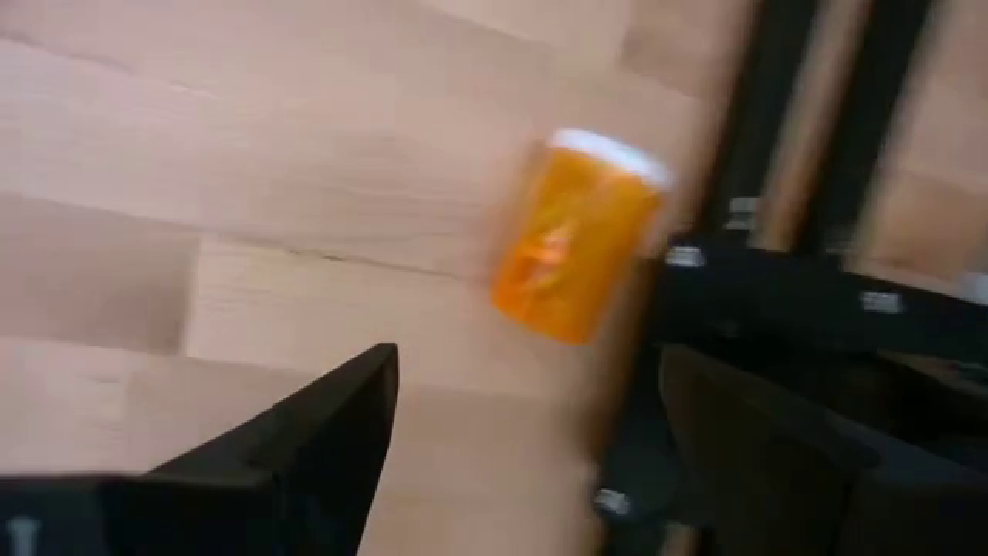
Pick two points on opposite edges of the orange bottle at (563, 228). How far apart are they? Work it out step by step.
Physical size ≈ 5.3 cm
Edges: (516, 205), (634, 263)
Apparent size = sqrt((634 - 516)^2 + (263 - 205)^2) = 131 px
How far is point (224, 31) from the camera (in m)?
0.165
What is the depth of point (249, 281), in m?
0.184
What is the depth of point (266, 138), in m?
0.175
